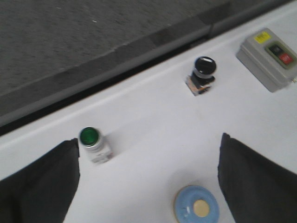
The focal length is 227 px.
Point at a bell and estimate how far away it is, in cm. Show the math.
Pixel: (197, 206)
Opposite edges: (174, 204), (217, 204)
Size in the image = 217 − 174 = 43 px
Actual size ≈ 5.5 cm
Depth = focal length × actual size ÷ size in the image = 227 × 5.5 ÷ 43 = 29.0 cm
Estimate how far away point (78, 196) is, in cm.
31.5
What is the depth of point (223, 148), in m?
0.104
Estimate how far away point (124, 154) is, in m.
0.345
